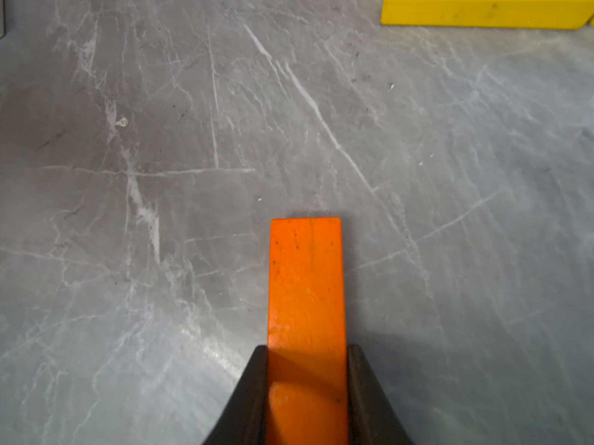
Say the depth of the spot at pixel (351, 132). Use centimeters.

12.1 cm.

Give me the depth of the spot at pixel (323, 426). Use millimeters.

83 mm.

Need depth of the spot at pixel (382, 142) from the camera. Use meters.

0.116 m.

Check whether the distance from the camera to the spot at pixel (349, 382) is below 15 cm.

Yes.

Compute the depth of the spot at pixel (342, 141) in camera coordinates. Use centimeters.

12.1 cm.

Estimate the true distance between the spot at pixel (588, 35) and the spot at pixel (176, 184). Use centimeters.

21.0 cm.

